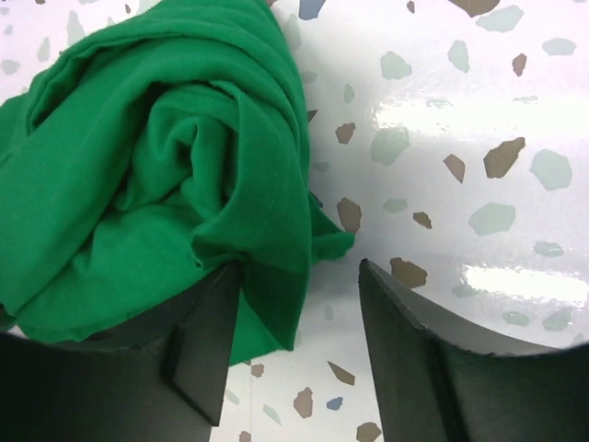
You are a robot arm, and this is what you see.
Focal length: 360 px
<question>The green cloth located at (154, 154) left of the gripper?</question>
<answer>yes</answer>
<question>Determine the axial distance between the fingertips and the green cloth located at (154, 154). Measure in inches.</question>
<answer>1.2 in</answer>
